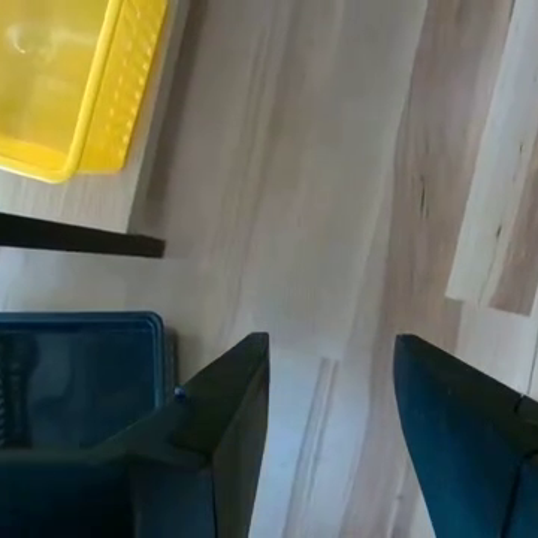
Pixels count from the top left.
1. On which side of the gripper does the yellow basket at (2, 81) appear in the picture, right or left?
left
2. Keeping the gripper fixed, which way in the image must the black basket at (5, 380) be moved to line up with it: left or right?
right
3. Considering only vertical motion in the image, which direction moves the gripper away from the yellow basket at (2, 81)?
down
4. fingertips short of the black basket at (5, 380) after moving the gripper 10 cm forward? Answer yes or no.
yes
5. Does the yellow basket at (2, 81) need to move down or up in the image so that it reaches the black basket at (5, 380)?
down
